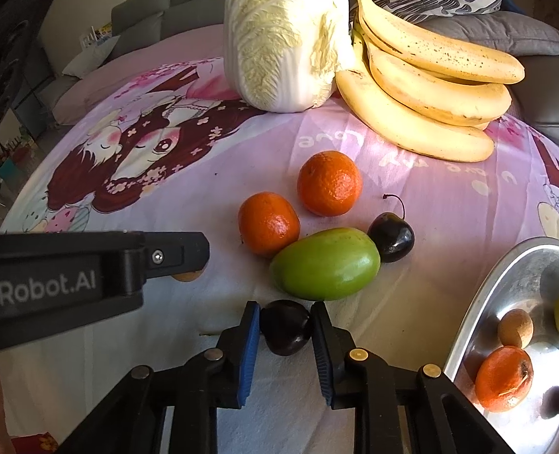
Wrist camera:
> Less than 0.3 meters between the lens and point x=284, y=235? (yes/no)
Yes
> Less than 0.078 meters from the camera: is that where point x=131, y=332 is? (yes/no)
No
> Let me know the depth of point x=226, y=345. A rough figure will do.
0.08 meters
